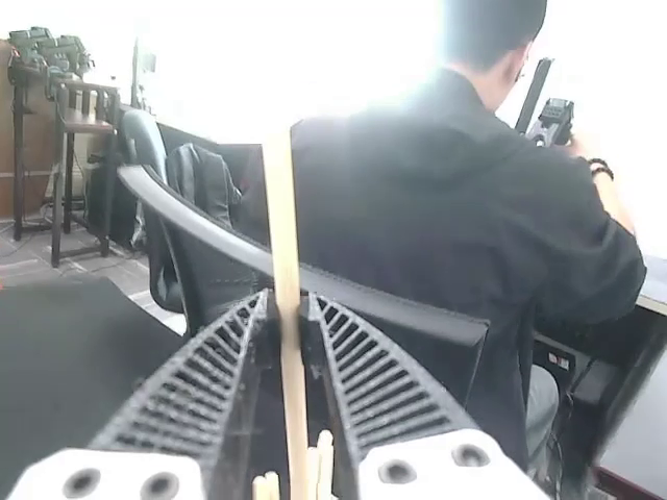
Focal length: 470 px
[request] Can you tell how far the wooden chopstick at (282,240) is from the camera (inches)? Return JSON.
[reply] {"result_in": 5.2}
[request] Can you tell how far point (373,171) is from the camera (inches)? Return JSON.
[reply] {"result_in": 18.8}
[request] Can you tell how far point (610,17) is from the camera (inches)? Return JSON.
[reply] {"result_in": 48.0}
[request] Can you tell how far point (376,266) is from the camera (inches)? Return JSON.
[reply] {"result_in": 18.6}
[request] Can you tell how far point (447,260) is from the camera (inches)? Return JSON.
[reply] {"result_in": 18.1}
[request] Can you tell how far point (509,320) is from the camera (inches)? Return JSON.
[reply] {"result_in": 18.7}
